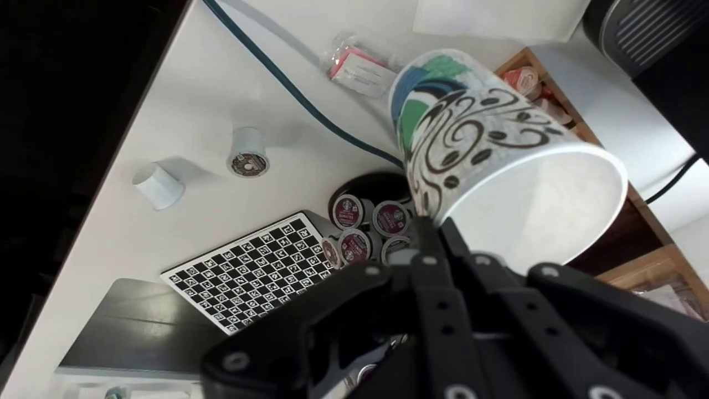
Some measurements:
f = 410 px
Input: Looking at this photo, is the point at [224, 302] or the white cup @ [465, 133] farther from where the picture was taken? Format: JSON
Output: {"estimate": "point at [224, 302]"}
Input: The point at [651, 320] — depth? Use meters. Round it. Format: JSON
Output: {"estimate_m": 0.10}
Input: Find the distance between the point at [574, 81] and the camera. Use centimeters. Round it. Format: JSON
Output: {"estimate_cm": 52}
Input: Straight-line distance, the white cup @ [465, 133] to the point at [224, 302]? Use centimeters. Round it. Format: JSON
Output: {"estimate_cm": 72}
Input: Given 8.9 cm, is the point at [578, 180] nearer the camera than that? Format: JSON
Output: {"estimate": false}
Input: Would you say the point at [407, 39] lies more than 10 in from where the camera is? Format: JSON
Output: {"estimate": true}
